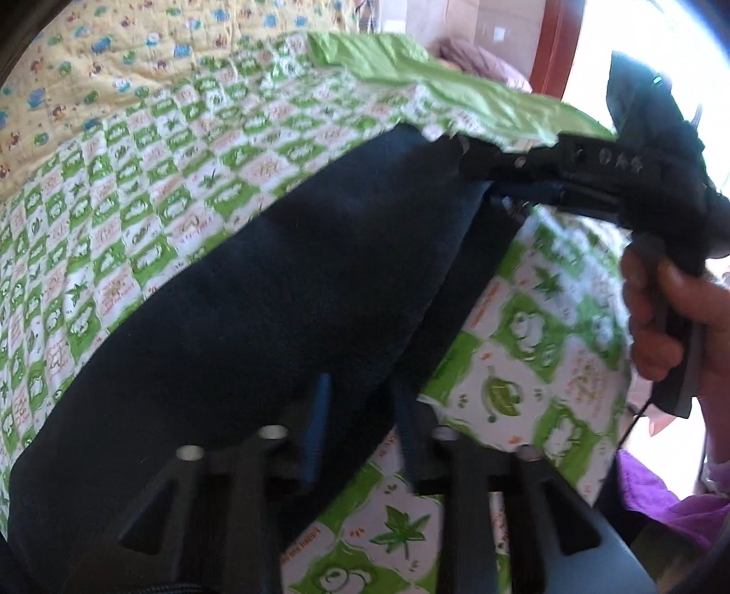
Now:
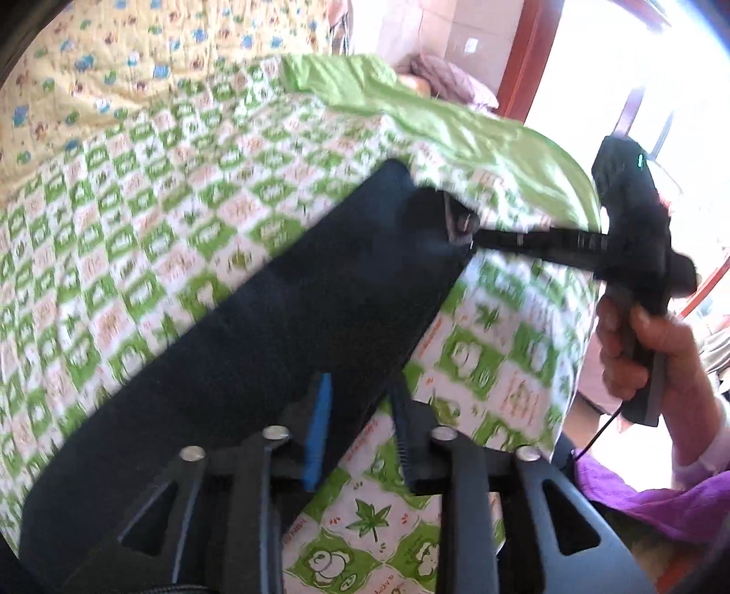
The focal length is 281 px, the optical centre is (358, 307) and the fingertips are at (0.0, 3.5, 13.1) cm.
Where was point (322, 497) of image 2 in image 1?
[344, 502]
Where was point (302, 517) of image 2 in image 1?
[315, 526]
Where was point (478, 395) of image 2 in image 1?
[542, 377]
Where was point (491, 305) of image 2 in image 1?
[551, 271]
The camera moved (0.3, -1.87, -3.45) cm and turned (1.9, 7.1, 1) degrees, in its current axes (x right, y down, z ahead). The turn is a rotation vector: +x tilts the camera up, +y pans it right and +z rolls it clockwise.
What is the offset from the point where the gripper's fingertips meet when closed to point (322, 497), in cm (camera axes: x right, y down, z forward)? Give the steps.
Same point in image 1: (344, 502)
Lens distortion: too large to triangulate
Depth by eye ≈ 13.6 cm
Right of the camera ≈ -2.1 cm
Down from the camera ≈ 11.1 cm
Offset = (right, down, depth) - fingertips = (-2.1, 11.1, 13.6) - (0.0, 3.5, 13.1) = (-2.1, 7.6, 0.5) cm
Would the fingertips close on that exact spot? no
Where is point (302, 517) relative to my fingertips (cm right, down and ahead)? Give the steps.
Same point in image 1: (315, 526)
Lens distortion: too large to triangulate
Depth by eye ≈ 12.8 cm
Right of the camera ≈ -3.3 cm
Down from the camera ≈ 12.3 cm
Offset = (right, down, depth) - fingertips = (-3.3, 12.3, 12.8) - (0.0, 3.5, 13.1) = (-3.3, 8.8, -0.3) cm
Would the fingertips close on that exact spot? no
